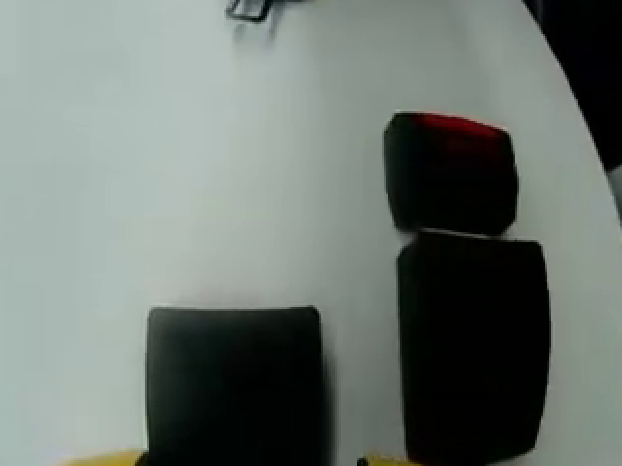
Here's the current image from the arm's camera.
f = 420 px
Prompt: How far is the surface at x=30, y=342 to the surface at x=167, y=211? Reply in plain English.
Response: My estimate is 70 mm.

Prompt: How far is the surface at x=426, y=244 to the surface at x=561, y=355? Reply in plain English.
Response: My estimate is 84 mm.

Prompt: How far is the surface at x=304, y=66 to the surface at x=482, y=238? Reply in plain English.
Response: My estimate is 110 mm.

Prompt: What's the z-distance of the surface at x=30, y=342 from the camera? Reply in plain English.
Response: I'd estimate 119 mm.

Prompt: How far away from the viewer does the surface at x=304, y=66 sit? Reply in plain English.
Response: It's about 185 mm away.

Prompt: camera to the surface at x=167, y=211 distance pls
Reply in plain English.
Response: I'd say 146 mm.

